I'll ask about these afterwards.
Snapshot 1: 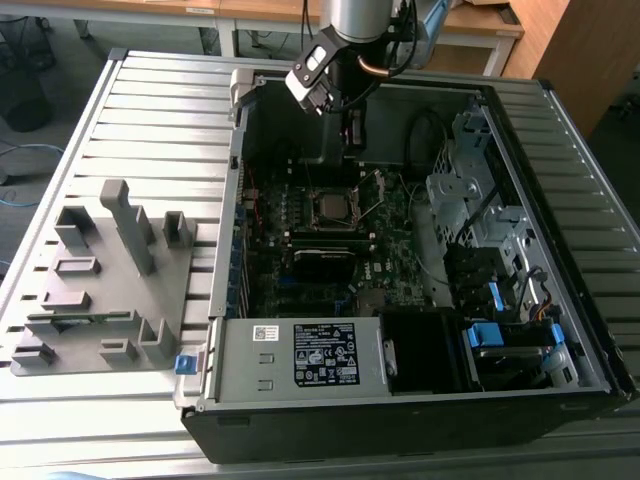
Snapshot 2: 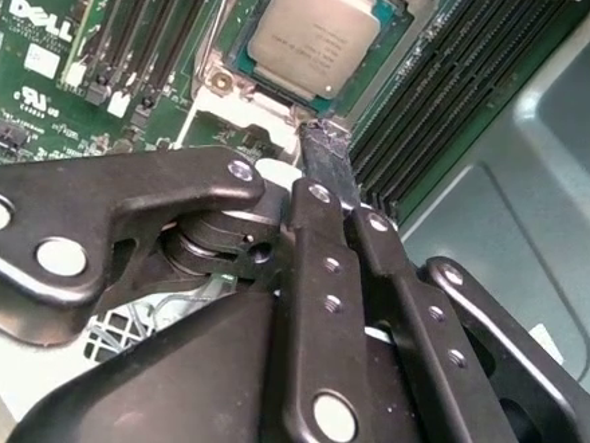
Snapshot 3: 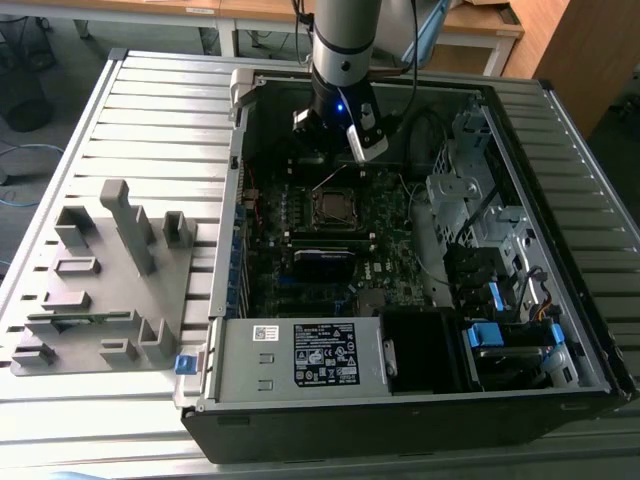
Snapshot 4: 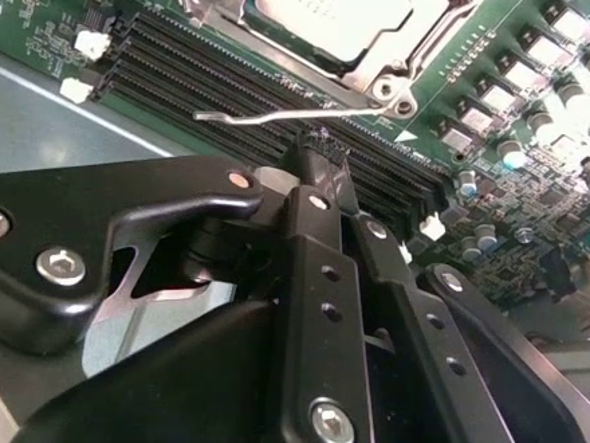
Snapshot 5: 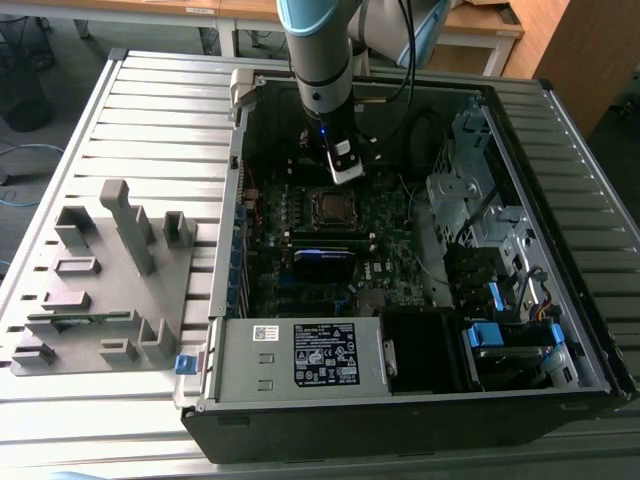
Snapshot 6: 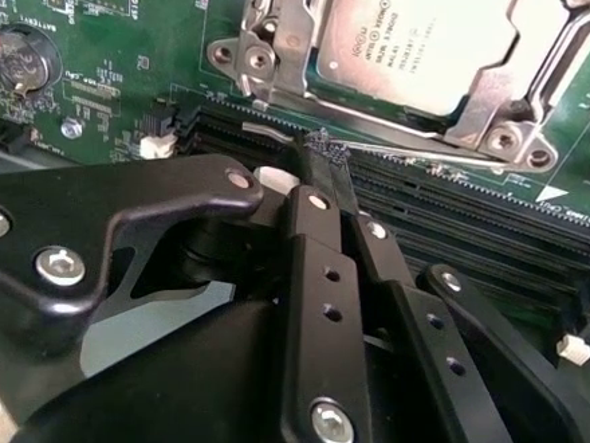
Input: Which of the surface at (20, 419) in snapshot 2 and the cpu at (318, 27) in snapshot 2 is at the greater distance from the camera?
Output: the cpu at (318, 27) in snapshot 2
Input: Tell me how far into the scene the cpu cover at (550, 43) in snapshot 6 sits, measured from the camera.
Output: 0.123 metres
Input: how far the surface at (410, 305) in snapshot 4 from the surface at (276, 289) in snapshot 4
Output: 0.024 metres
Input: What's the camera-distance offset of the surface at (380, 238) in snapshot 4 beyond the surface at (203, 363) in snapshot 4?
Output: 0.052 metres
